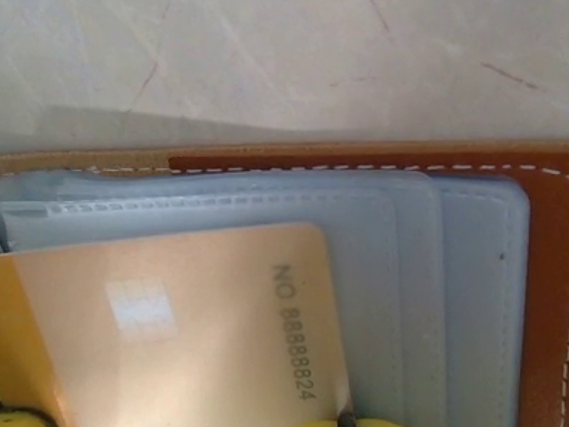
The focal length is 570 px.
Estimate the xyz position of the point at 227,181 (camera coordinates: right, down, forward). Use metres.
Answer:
(-0.007, -0.004, 0.075)

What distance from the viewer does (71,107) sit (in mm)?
87

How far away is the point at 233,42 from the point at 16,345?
55 mm

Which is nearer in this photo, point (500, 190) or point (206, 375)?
point (500, 190)

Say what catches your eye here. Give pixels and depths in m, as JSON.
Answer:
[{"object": "orange card", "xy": [173, 348], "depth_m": 0.085}]

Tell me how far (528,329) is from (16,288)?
71mm

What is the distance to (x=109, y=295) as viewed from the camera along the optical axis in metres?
0.08

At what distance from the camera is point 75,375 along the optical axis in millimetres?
89

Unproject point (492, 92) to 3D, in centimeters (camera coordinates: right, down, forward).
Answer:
(2.5, -1.4, 6.6)

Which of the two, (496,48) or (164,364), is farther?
(164,364)

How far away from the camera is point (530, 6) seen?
0.06 m

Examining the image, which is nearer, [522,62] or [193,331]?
[522,62]

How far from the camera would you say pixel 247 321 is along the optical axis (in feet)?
0.26

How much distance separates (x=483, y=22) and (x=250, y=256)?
0.134 feet

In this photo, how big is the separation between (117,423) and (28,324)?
22 mm

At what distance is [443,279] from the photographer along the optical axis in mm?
71

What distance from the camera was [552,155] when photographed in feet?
0.21

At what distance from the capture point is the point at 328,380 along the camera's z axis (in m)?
0.08
